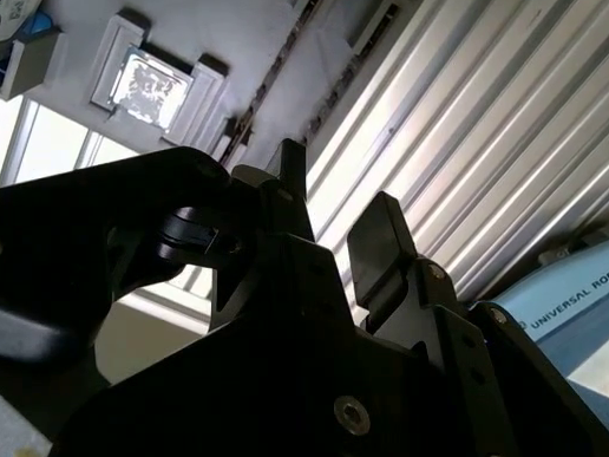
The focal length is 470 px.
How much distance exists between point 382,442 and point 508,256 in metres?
0.316

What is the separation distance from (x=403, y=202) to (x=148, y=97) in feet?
0.573

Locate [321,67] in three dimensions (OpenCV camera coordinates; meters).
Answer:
(0.010, -0.092, 0.262)

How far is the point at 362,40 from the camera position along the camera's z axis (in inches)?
9.26

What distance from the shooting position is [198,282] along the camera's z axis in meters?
0.354

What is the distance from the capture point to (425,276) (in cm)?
11.4

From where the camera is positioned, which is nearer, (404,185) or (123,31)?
(123,31)

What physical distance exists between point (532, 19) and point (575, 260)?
0.513 ft

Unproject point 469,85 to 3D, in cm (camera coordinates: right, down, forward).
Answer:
(9.9, -8.6, 27.4)

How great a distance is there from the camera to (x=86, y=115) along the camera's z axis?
27.5 cm

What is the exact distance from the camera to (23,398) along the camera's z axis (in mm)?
62

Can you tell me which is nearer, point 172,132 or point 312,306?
point 312,306

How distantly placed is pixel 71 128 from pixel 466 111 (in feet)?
0.801

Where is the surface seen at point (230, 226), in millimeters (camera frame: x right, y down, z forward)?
(-16, -1, 105)

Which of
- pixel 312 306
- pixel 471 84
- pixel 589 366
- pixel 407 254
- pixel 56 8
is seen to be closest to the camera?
pixel 312 306

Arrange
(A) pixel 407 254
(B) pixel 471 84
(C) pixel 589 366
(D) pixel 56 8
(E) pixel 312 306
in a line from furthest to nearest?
(C) pixel 589 366
(B) pixel 471 84
(D) pixel 56 8
(A) pixel 407 254
(E) pixel 312 306

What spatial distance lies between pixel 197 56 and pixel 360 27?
0.092 m

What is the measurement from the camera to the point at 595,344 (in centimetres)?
35.1

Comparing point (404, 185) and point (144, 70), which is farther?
point (404, 185)

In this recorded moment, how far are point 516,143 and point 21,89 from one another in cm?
29.0

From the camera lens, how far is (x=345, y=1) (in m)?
0.244

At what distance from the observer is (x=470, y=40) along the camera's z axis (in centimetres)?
26.1

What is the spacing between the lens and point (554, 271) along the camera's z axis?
308mm
